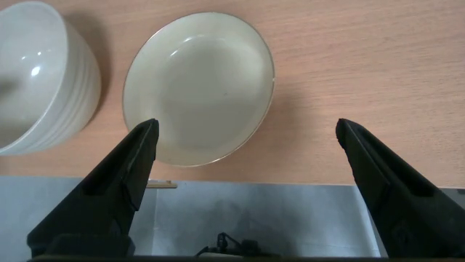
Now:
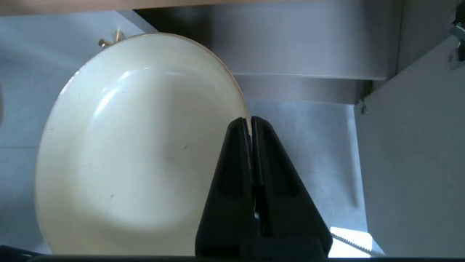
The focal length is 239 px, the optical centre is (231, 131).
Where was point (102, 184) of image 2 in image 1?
out of view
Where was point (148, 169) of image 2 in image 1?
out of view
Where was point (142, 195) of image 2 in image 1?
out of view
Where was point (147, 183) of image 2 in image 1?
out of view
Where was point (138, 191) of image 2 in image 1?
out of view
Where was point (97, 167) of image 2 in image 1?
out of view
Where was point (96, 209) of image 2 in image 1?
out of view
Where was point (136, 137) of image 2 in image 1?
out of view
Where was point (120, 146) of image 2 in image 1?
out of view
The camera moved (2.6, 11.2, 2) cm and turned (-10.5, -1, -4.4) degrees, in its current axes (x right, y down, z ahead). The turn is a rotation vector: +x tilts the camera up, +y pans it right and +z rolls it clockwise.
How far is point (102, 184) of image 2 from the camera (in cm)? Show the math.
Match in image 1: out of view, so can't triangulate
Estimated depth ≈ 18.8 cm
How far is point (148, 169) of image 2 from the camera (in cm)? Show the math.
Match in image 1: out of view, so can't triangulate
Estimated depth ≈ 18.9 cm
